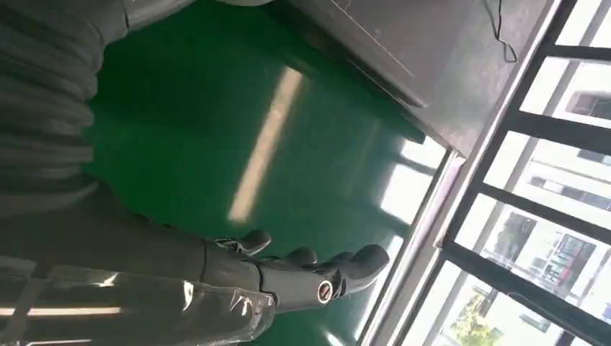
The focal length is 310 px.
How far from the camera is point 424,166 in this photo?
54.4 centimetres

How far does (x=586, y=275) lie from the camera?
1.608 m

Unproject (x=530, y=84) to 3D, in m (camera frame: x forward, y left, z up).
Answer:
(1.857, -1.352, 0.545)

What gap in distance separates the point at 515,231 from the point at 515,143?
0.531 metres

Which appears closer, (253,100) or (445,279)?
(253,100)

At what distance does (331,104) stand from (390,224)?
298 millimetres

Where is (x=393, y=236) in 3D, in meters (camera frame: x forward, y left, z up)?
(0.578, -0.161, -0.113)

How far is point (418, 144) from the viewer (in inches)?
19.56

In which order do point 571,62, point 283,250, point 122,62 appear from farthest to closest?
point 571,62 > point 283,250 > point 122,62

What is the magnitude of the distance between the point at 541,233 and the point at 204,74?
211.9cm

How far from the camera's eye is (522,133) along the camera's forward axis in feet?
6.163

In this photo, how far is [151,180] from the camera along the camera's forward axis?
0.775 ft

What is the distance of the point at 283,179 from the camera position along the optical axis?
0.329 m

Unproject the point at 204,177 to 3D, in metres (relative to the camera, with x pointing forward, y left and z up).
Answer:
(0.266, 0.086, -0.002)

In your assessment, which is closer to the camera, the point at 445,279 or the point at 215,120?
the point at 215,120

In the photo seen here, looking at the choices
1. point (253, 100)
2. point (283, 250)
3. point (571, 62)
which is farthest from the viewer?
point (571, 62)

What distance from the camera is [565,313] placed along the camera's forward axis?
1611 millimetres

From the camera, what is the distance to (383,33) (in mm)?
278

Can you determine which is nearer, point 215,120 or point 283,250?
point 215,120

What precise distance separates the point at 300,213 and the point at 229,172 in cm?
11.7

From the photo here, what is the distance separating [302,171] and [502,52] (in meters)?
0.420

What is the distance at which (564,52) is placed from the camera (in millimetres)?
1766

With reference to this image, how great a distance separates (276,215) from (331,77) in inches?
6.20
